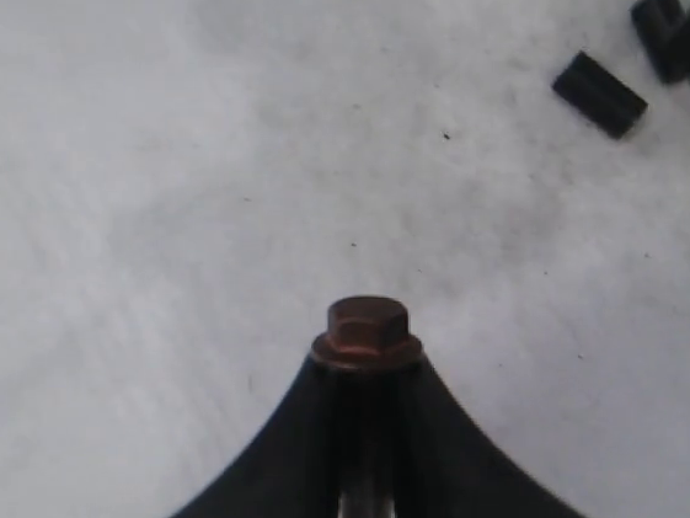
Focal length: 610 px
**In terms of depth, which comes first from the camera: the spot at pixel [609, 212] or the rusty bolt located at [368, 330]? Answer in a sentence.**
In this photo, of the spot at pixel [609, 212] and the rusty bolt located at [368, 330], the one closer to the camera is the rusty bolt located at [368, 330].

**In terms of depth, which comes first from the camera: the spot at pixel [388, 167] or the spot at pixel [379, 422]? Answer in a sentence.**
In this photo, of the spot at pixel [388, 167] and the spot at pixel [379, 422], the one closer to the camera is the spot at pixel [379, 422].

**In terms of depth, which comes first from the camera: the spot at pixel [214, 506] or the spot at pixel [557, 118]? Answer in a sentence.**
In this photo, of the spot at pixel [214, 506] and the spot at pixel [557, 118], the one closer to the camera is the spot at pixel [214, 506].

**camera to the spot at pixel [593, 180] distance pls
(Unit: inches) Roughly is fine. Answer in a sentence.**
Relative to the camera, the spot at pixel [593, 180] sits at a depth of 9 inches.

